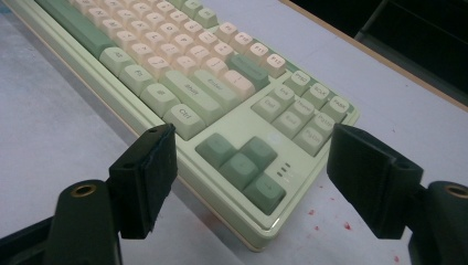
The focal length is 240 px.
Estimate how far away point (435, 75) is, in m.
1.327
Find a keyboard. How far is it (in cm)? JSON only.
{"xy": [178, 70], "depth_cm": 18.3}
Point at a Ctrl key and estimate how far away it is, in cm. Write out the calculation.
Pixel: (181, 116)
Opposite edges: (172, 108), (196, 132)
Apparent size = √((196 - 172)² + (132 - 108)²) = 34 px
True size ≈ 2.2 cm
Depth = focal length × true size / apparent size = 240 × 2.2 / 34 = 15.5 cm
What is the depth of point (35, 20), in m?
0.186
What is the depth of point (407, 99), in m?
0.323
